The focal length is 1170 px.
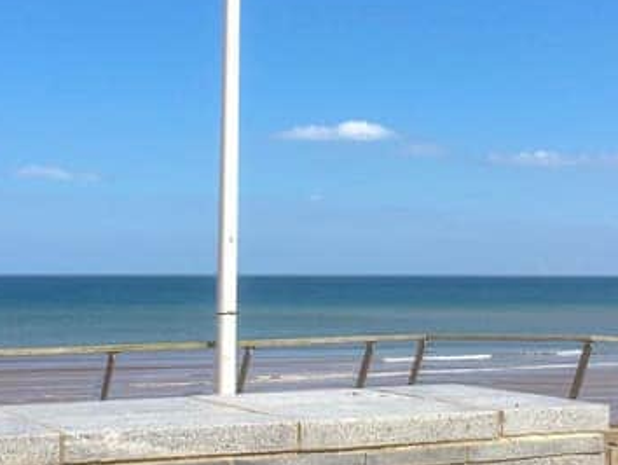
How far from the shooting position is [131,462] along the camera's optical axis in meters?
3.79

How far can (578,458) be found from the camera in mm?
4506

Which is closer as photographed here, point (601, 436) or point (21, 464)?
point (21, 464)

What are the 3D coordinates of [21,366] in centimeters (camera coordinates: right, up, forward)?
(-850, -396, 3466)

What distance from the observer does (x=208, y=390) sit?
20.8m

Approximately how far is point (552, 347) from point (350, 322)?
2868 centimetres

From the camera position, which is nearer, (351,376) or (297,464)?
(297,464)

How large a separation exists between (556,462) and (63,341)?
53469mm

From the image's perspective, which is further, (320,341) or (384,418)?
(320,341)

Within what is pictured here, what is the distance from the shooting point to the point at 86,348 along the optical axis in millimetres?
11850

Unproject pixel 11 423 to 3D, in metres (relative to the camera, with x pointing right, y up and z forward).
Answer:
(-0.98, -0.63, 3.84)

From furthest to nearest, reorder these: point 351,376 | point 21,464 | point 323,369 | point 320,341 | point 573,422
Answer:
point 323,369, point 351,376, point 320,341, point 573,422, point 21,464

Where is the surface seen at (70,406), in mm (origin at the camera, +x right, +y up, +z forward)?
(-907, -662, 4444)

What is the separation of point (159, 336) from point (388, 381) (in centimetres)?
3823

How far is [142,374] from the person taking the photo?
27.5 m

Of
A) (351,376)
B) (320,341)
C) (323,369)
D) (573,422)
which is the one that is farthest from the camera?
(323,369)

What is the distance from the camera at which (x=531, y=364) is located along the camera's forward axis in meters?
31.9

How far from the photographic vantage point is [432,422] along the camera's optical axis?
4.28m

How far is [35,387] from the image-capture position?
23.5m

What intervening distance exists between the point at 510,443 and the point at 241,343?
27.1 ft

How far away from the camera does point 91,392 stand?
2224 cm

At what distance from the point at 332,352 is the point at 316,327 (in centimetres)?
2704

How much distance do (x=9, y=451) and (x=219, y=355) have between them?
443cm
